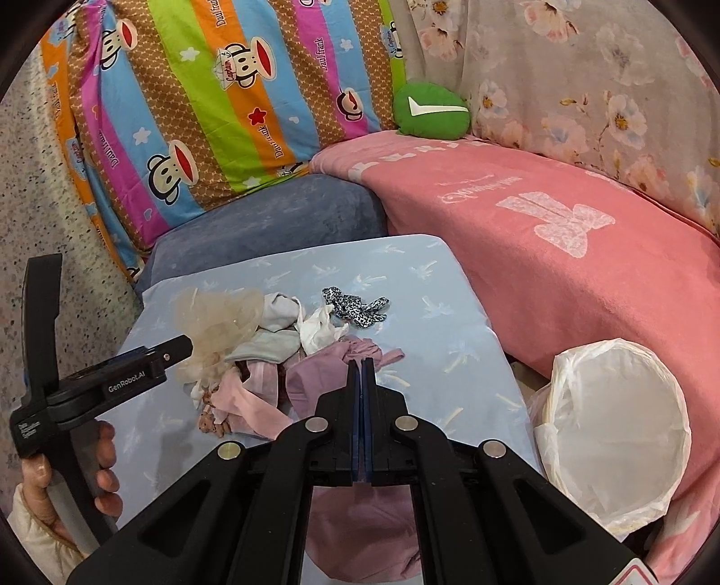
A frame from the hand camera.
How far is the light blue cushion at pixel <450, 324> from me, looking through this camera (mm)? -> 347 mm.
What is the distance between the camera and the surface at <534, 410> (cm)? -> The camera is 27.2 cm from the surface at <534, 410>.
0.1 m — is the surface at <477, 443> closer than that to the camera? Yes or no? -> no
